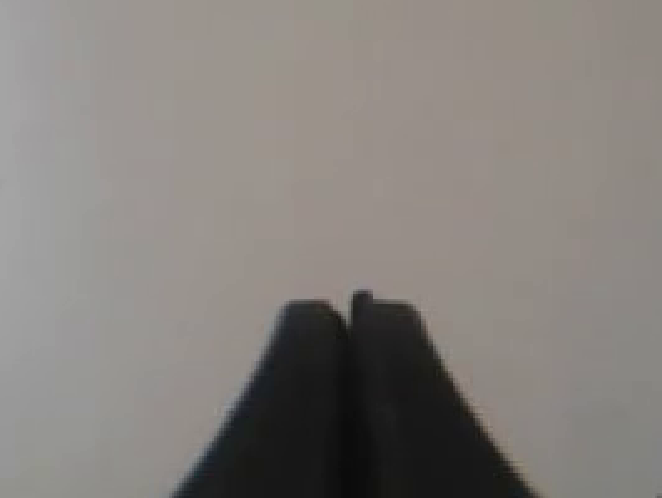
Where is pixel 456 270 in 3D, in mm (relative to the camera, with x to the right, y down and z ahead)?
(27, 4, 270)

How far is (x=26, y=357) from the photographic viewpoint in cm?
26.0

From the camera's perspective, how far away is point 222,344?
0.260 m

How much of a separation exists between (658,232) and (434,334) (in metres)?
0.057

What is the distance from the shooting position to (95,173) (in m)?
0.289

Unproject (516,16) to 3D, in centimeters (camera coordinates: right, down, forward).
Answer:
(4.9, -6.1, 31.8)

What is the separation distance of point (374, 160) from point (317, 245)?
0.028 metres

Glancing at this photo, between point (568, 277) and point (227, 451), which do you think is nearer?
point (227, 451)

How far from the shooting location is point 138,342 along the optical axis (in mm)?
261

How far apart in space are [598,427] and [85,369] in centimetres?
10.3

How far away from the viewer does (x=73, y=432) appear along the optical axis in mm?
249

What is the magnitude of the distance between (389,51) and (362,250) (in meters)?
0.063

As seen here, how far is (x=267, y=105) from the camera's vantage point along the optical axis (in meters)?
0.301

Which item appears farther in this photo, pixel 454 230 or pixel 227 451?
pixel 454 230

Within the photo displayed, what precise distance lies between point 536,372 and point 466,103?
0.075 metres

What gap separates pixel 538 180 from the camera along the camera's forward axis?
0.933ft

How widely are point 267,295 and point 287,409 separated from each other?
0.172 meters

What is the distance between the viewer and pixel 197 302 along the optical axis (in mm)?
266

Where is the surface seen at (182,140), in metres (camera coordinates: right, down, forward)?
(-0.036, -0.026, 0.294)

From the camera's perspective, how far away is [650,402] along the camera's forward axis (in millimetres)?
251
